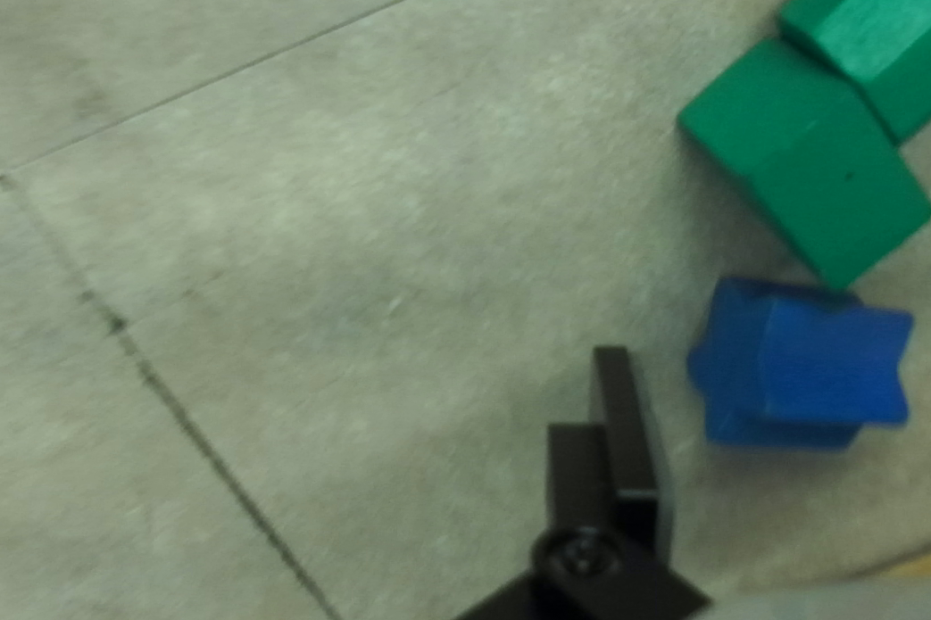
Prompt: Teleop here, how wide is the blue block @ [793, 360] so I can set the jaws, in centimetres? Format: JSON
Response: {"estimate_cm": 5.0}

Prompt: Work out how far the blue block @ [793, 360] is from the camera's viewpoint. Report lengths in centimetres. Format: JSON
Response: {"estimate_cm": 22.3}

